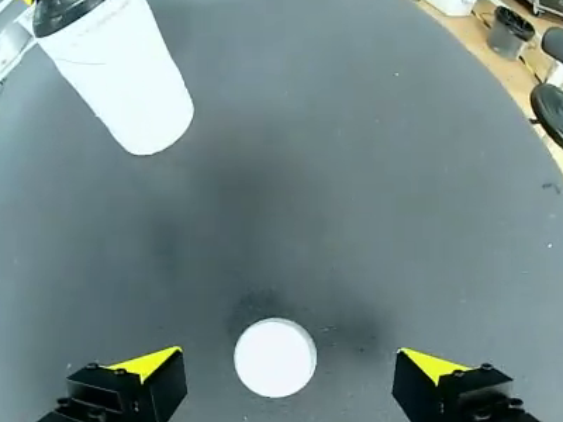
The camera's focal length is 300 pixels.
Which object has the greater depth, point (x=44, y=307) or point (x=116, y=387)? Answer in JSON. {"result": "point (x=44, y=307)"}
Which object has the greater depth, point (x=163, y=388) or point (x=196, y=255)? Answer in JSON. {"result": "point (x=196, y=255)"}
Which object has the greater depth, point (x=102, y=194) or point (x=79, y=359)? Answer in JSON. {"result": "point (x=102, y=194)"}
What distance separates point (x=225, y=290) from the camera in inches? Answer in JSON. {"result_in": 6.0}
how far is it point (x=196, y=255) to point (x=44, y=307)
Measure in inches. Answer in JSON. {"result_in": 5.7}
